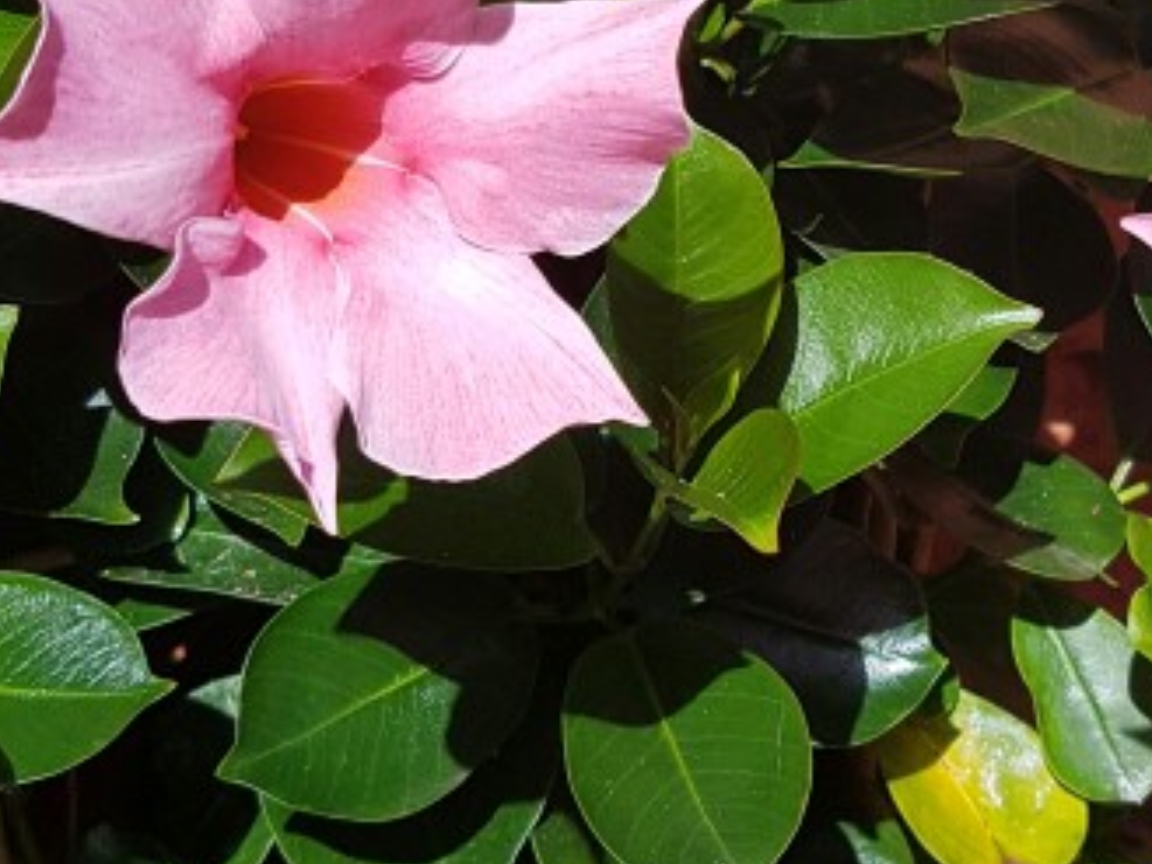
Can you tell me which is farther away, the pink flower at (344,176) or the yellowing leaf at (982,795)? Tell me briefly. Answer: The more distant is the yellowing leaf.
